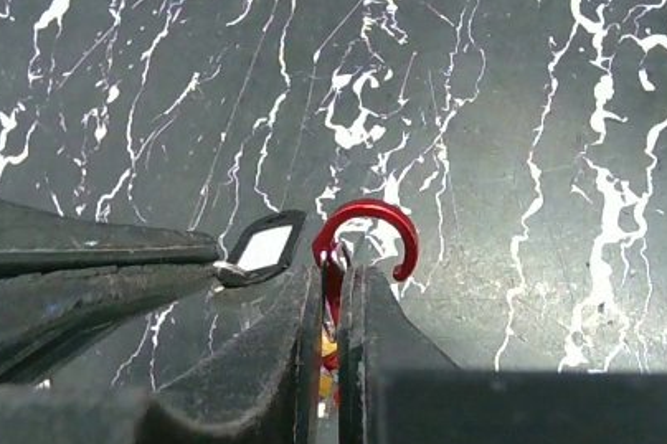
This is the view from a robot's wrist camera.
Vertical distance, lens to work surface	29.8 cm
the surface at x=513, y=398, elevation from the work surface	26.0 cm
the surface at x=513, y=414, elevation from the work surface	26.0 cm
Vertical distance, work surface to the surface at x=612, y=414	25.9 cm
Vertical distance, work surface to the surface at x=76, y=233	16.6 cm
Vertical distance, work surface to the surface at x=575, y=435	26.0 cm
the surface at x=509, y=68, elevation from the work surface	0.0 cm
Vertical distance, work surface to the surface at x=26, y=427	26.7 cm
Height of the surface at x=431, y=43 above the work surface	0.0 cm
